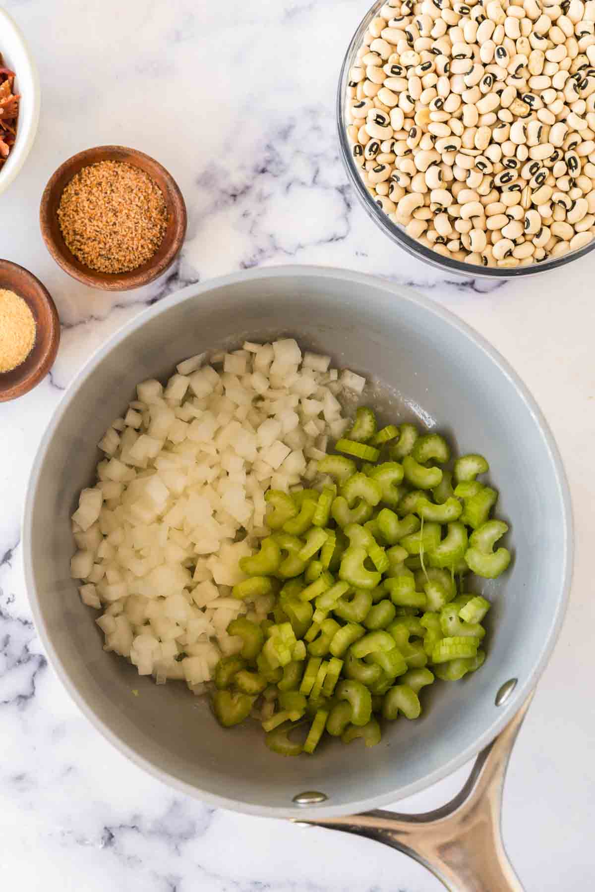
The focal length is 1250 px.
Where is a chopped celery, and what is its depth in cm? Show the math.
Pixel: (485, 552)
Endpoints: (484, 577), (492, 520)
Size in the image = √((492 − 484)² + (577 − 520)²) = 58 px
Actual size ≈ 2.3 cm
Distance from the camera = focal length × actual size / size in the image = 1250 × 2.3 / 58 = 49.6 cm
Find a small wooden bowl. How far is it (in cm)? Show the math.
Pixel: (70, 258)
Endpoints: (44, 188), (178, 250)
Size in the image = √((178 − 44)² + (250 − 188)²) = 148 px
Actual size ≈ 6.2 cm
Distance from the camera = focal length × actual size / size in the image = 1250 × 6.2 / 148 = 52.4 cm
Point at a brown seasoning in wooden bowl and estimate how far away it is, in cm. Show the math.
Pixel: (112, 217)
Endpoints: (97, 162), (128, 271)
Size in the image = √((128 − 97)² + (271 − 162)²) = 113 px
Actual size ≈ 4.8 cm
Distance from the camera = focal length × actual size / size in the image = 1250 × 4.8 / 113 = 53.1 cm
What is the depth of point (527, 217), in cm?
52.9
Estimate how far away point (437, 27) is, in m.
0.528
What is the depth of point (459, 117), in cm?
53.0
